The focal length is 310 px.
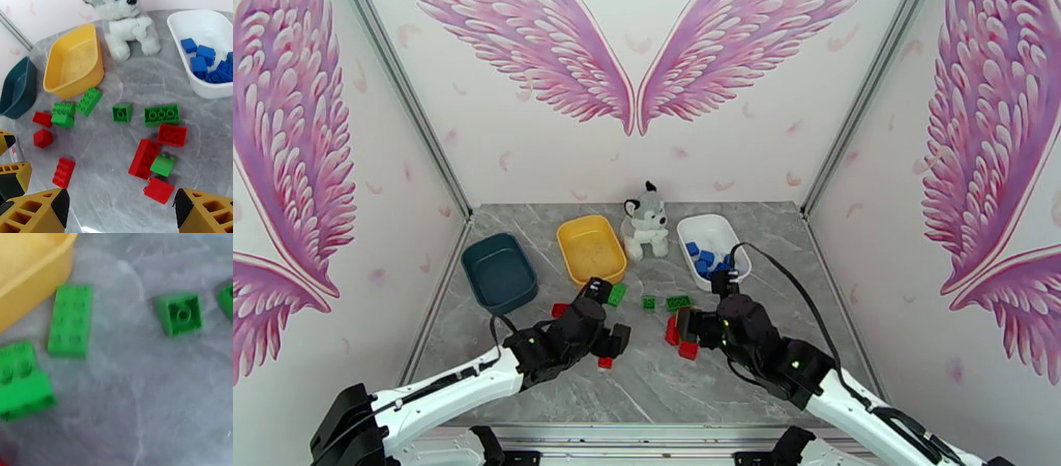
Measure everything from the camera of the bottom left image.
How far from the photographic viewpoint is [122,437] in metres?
0.231

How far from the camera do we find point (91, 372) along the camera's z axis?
0.826 ft

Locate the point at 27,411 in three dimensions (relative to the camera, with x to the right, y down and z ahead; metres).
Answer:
(-0.071, 0.048, 0.230)

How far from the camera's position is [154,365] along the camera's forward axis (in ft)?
0.841

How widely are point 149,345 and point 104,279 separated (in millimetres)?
82

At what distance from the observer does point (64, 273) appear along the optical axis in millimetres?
265

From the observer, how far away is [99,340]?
0.867ft

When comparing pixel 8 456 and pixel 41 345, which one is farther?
pixel 41 345

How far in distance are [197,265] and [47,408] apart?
205 mm

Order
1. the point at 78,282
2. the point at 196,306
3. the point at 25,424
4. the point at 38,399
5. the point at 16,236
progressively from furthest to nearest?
the point at 16,236 → the point at 78,282 → the point at 196,306 → the point at 25,424 → the point at 38,399

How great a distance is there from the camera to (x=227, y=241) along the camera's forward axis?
32.3 cm

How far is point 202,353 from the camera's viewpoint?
26.2cm

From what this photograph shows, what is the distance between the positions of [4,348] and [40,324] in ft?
0.146

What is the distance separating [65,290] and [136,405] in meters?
0.116

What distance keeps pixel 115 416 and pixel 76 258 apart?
16.5 cm

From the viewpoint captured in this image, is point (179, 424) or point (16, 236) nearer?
point (179, 424)

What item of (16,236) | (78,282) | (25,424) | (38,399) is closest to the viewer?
(38,399)

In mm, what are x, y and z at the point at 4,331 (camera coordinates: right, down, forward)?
(-102, -17, 265)

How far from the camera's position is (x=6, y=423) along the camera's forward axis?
232 millimetres

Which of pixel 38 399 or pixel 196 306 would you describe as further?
pixel 196 306

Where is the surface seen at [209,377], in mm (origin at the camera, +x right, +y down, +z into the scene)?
(79, 24, 253)

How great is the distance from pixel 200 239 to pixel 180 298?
11.8 centimetres

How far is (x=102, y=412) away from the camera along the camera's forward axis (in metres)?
0.239
